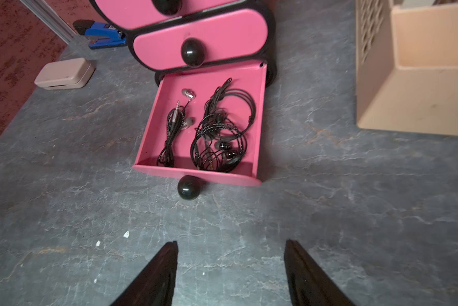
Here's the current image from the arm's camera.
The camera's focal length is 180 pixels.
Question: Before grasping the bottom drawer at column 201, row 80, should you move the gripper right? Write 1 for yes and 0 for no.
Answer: 0

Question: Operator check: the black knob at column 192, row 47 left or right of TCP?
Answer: left

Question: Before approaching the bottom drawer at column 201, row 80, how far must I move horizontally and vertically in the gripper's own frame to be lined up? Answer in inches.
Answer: left: 2.0 in, then up: 2.2 in

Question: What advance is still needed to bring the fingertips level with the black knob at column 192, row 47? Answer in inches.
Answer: 6.8 in

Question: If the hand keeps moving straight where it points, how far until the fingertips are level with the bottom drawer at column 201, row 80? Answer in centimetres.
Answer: 26.5 cm

